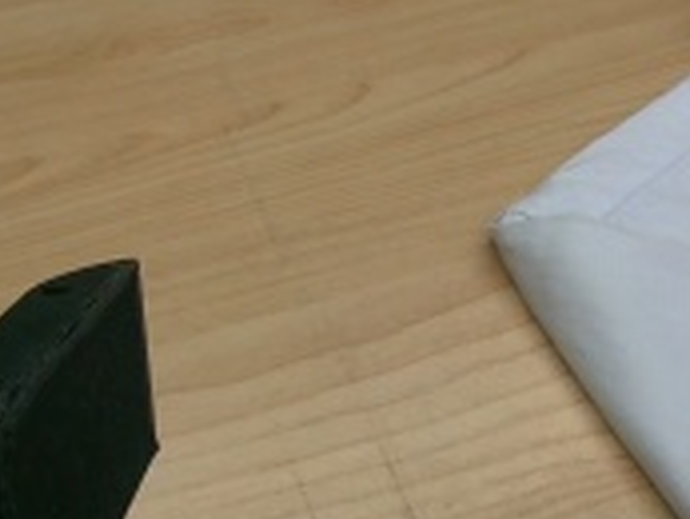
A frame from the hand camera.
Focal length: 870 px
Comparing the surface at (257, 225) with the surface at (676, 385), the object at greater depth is the surface at (257, 225).
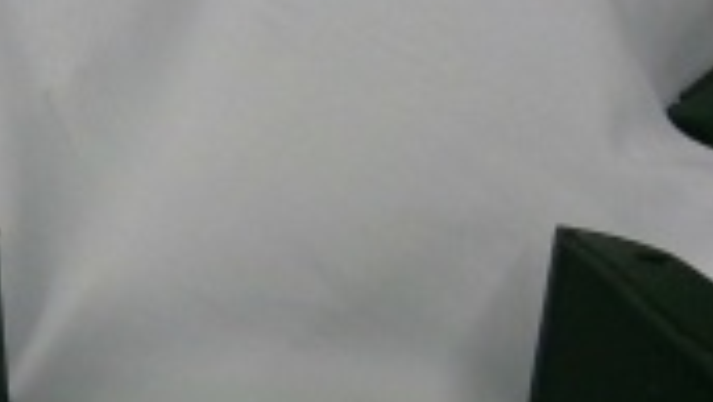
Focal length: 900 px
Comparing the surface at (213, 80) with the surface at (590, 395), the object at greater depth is the surface at (213, 80).
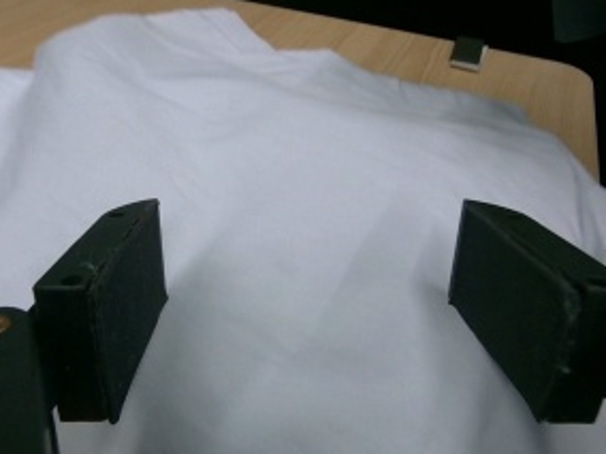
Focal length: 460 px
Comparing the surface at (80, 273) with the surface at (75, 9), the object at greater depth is the surface at (75, 9).
